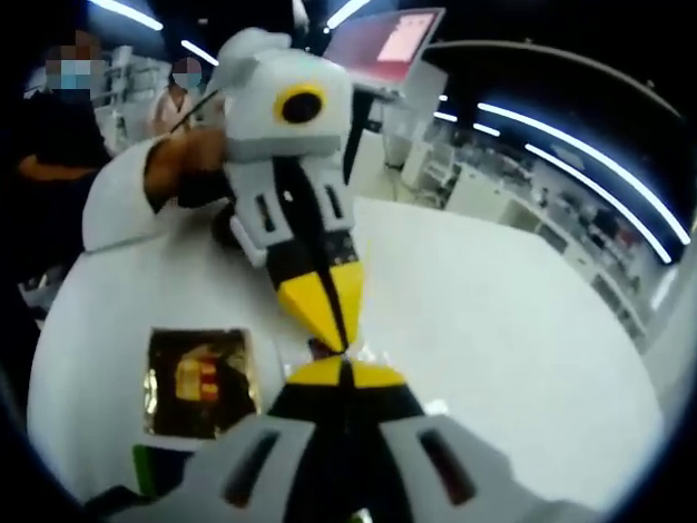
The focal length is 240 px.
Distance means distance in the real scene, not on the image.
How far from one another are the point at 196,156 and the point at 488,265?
0.373 m

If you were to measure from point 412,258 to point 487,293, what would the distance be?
0.103 metres

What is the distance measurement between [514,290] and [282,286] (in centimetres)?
31.1

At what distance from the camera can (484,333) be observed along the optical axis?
186 millimetres

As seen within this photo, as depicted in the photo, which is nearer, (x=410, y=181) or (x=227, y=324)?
(x=227, y=324)

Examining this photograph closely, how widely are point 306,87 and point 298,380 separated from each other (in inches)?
5.51

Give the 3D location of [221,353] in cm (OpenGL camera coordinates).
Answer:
(-7.5, -5.4, -11.5)

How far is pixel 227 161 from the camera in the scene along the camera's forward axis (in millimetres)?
125

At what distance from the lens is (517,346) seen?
0.179 metres

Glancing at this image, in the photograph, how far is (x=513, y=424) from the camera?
10.8 centimetres

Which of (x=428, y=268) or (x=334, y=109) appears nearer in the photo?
(x=334, y=109)

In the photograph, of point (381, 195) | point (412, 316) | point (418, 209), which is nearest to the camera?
point (412, 316)

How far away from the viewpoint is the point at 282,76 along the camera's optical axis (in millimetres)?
86

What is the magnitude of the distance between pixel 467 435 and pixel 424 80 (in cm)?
485.6

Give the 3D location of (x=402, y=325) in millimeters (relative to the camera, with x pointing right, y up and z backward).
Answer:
(42, -49, -172)

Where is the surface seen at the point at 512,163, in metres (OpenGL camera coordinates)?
(3.408, 2.034, -3.642)

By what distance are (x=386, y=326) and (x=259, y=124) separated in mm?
158

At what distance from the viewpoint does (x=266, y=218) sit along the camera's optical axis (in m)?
0.131

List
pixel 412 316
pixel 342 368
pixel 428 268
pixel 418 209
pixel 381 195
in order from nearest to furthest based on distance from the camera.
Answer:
1. pixel 342 368
2. pixel 412 316
3. pixel 428 268
4. pixel 418 209
5. pixel 381 195

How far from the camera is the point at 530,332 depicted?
0.203m

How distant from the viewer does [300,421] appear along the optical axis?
0.207ft

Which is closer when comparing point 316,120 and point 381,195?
point 316,120

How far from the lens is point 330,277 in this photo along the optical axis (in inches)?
5.36
